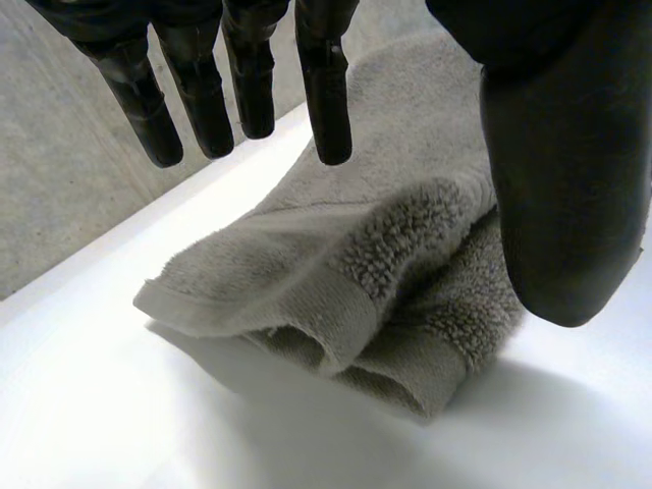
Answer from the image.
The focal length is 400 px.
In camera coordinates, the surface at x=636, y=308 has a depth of 21.0 centimeters.
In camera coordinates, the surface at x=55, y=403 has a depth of 29.3 centimeters.
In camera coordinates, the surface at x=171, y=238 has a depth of 47.6 centimeters.
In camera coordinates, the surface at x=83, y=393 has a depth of 29.1 centimeters.
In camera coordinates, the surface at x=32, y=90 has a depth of 53.9 centimeters.
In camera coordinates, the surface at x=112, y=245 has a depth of 54.7 centimeters.
